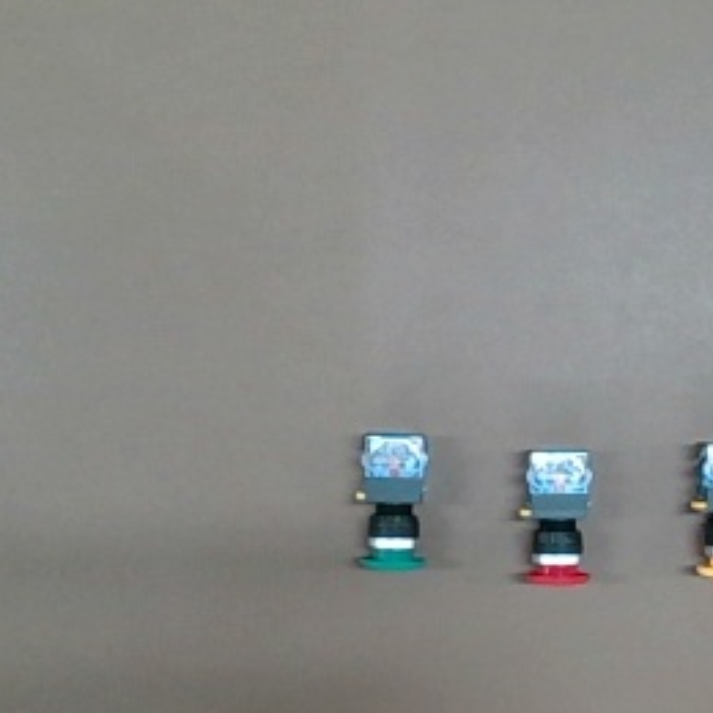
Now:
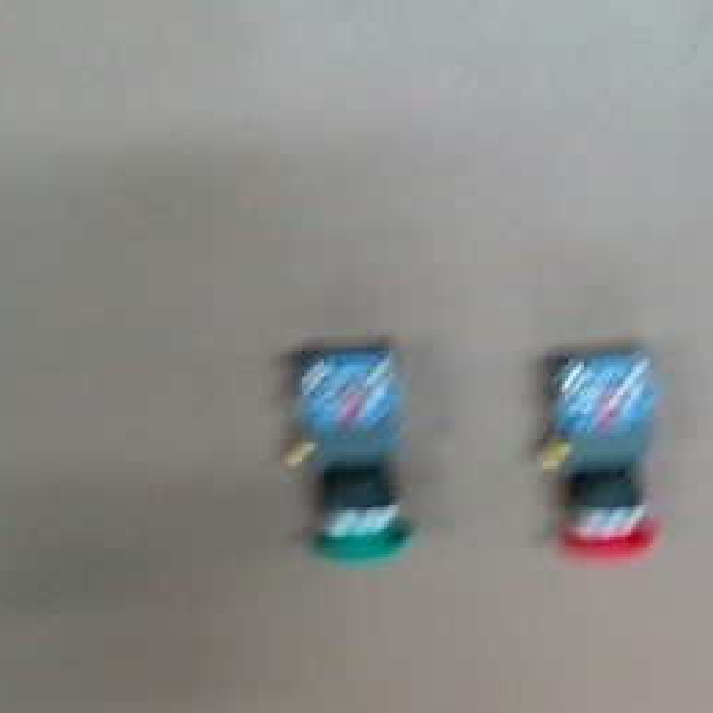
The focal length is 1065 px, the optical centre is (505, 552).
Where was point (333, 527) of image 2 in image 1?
[376, 545]
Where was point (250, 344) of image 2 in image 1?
[339, 427]
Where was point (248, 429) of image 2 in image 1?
[329, 482]
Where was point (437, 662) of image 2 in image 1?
[437, 665]
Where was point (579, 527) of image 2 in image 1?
[541, 567]
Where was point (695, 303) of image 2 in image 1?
[625, 425]
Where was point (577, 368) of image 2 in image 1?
[544, 453]
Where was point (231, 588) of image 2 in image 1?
[302, 593]
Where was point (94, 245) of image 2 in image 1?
[253, 357]
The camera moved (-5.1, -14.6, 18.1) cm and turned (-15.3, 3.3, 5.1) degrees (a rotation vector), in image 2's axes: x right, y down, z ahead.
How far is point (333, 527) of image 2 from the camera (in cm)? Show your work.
Match in image 1: (376, 545)
Lens distortion: small
With the camera's turn undone = (376, 545) rotated by (15.3, -3.3, -5.1) degrees = (294, 267)
Disparity in y = 267 - 527 = -260 px
Pixels from centre = 267 - 552 = -285 px
Depth = (focal length × move down - pixels from centre × move ahead) / disparity = (1065 × (-14.6) - (-285) × 18.1) / (-260) = (-15549 - (-5158.5)) / (-260) = -10390.5 / (-260) = 40.0 cm
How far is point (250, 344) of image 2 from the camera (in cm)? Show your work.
Match in image 1: (339, 427)
Lens distortion: small
With the camera's turn undone = (339, 427) rotated by (15.3, -3.3, -5.1) degrees = (237, 139)
Disparity in y = 139 - 344 = -205 px
Pixels from centre = 139 - 552 = -413 px
Depth = (focal length × move down - pixels from centre × move ahead) / disparity = (1065 × (-14.6) - (-413) × 18.1) / (-205) = (-15549 - (-7475.3)) / (-205) = -8073.7 / (-205) = 39.4 cm
